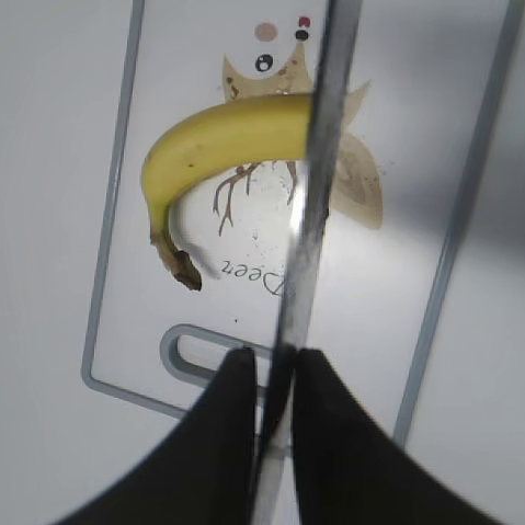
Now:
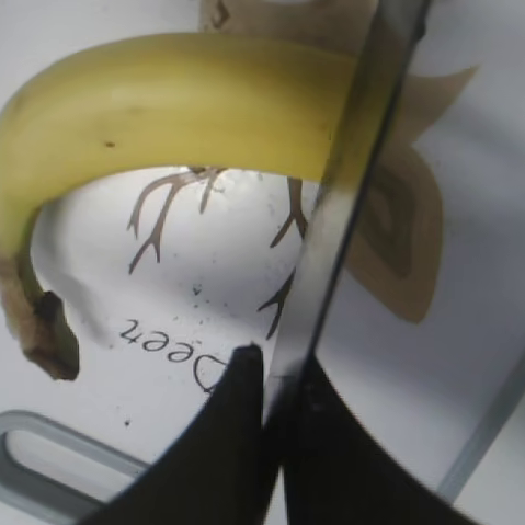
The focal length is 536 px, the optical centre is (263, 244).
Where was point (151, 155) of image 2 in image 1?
[211, 166]
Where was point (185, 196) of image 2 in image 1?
[238, 188]
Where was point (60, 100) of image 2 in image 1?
[167, 151]
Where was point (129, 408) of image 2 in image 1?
[235, 311]
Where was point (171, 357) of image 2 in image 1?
[251, 278]
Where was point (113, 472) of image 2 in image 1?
hidden
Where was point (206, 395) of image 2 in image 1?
[274, 296]
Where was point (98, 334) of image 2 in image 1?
[211, 272]
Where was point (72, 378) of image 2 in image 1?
[199, 289]
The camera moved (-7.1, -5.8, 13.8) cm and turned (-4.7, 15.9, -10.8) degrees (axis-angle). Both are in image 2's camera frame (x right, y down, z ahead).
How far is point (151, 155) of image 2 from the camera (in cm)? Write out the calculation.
Match in image 1: (211, 166)
Lens distortion: small
With the camera's turn undone = (211, 166) rotated by (4.7, -15.9, 10.8) degrees = (73, 90)
Parallax in x = 73 - 151 = -78 px
Pixels from centre = 73 - 263 = -190 px
Depth = (focal length * move right - pixels from centre * move ahead) / parallax = (536 * (-7.1) - (-190) * 13.8) / (-78) = (-3805.6 - (-2622)) / (-78) = -1183.6 / (-78) = 15.2 cm
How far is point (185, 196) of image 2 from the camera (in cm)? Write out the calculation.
Match in image 1: (238, 188)
Lens distortion: small
With the camera's turn undone = (238, 188) rotated by (4.7, -15.9, 10.8) degrees = (99, 120)
Parallax in x = 99 - 185 = -86 px
Pixels from centre = 99 - 263 = -164 px
Depth = (focal length * move right - pixels from centre * move ahead) / parallax = (536 * (-7.1) - (-164) * 13.8) / (-86) = (-3805.6 - (-2263.2)) / (-86) = -1542.4 / (-86) = 17.9 cm
